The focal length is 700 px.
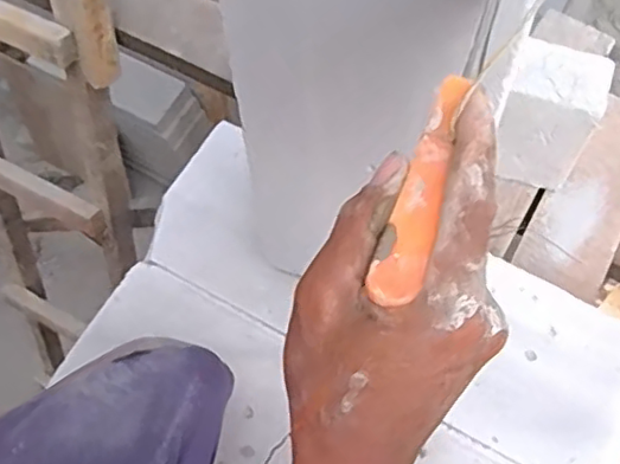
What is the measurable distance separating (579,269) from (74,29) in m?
0.81

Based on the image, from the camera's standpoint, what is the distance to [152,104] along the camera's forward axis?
257.5 cm

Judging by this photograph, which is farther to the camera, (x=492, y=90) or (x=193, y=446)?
(x=193, y=446)

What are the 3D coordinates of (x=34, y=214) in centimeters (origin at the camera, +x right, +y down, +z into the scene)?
(-82.3, -5.0, 221.3)

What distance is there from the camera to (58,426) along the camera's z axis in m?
0.57

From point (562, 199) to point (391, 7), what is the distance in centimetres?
57.1

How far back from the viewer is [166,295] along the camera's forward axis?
0.81 meters

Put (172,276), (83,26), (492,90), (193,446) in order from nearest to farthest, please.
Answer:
(492,90) → (193,446) → (172,276) → (83,26)

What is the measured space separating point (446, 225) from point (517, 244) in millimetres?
657

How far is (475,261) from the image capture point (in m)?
0.25

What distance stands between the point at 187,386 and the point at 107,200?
32.65 inches

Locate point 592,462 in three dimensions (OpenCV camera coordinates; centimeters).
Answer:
(29.3, 24.0, 69.3)

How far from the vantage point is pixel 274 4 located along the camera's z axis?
44.5 cm

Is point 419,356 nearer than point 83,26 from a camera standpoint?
Yes

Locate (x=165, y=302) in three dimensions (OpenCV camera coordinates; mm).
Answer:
(-162, 80, 812)

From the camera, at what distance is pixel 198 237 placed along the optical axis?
830 millimetres

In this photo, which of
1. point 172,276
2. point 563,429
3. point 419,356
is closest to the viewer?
point 419,356

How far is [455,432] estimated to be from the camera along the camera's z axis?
71.8cm

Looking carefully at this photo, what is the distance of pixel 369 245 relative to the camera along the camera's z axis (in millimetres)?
268

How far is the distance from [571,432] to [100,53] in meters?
0.89

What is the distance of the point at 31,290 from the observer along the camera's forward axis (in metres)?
1.82

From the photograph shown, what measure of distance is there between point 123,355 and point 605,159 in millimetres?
664

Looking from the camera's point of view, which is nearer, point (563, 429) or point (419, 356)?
point (419, 356)
